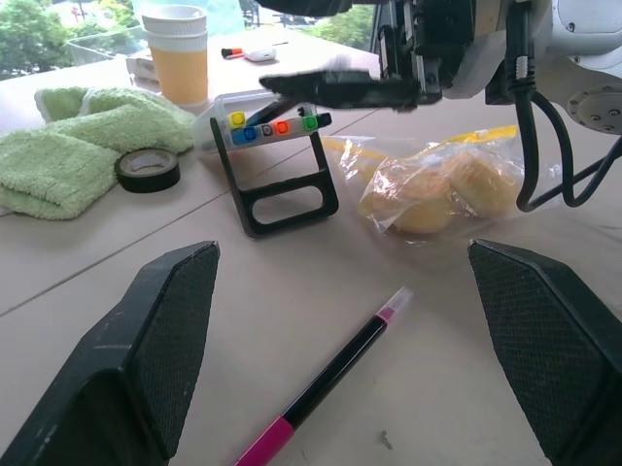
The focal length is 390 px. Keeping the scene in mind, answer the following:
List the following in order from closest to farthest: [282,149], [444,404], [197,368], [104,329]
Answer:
[104,329], [197,368], [444,404], [282,149]

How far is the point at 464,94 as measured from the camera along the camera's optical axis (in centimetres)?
21.9

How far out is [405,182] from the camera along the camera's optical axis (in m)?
0.296

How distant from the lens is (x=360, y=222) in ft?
0.999

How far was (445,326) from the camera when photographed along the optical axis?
0.228 metres

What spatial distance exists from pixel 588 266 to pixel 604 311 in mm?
267

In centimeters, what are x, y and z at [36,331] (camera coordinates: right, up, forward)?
(-15.0, -5.3, 20.7)

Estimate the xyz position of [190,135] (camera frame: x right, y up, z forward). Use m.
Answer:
(-0.113, 0.093, 0.359)

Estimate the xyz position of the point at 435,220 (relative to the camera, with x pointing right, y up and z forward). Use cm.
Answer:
(9.3, 1.0, 28.7)

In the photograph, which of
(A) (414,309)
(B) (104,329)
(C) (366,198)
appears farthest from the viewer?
(C) (366,198)

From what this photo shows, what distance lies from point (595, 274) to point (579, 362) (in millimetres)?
268

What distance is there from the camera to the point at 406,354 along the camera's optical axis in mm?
211

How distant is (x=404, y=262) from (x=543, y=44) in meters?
0.152

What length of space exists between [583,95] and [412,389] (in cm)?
20.4

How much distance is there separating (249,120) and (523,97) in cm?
17.8

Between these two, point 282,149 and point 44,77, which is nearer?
point 282,149

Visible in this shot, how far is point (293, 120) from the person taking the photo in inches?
10.71

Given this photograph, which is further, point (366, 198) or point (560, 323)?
point (366, 198)

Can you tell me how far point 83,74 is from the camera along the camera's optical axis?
1.580 ft

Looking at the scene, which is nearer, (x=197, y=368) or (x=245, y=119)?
(x=197, y=368)

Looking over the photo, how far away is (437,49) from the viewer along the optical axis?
0.188 m

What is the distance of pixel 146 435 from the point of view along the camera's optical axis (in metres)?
0.062

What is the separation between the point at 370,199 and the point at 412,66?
125 millimetres
